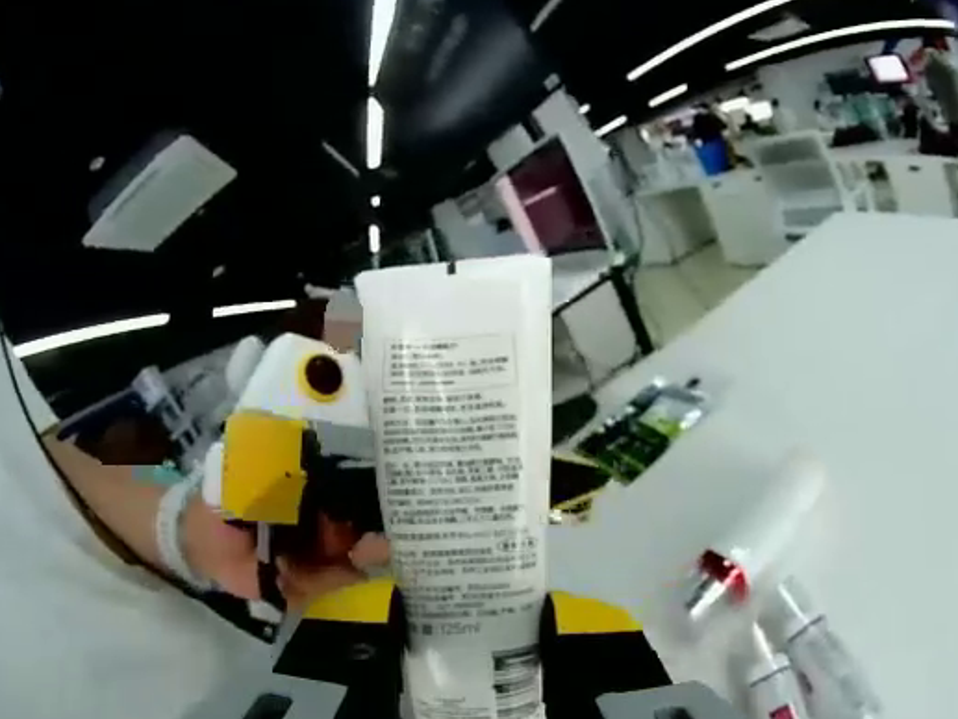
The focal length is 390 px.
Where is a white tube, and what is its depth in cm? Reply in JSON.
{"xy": [454, 503], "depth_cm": 9.9}
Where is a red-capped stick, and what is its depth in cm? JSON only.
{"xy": [756, 540], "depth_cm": 19.7}
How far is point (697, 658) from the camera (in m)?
0.186
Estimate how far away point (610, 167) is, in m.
3.328
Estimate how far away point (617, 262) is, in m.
0.581
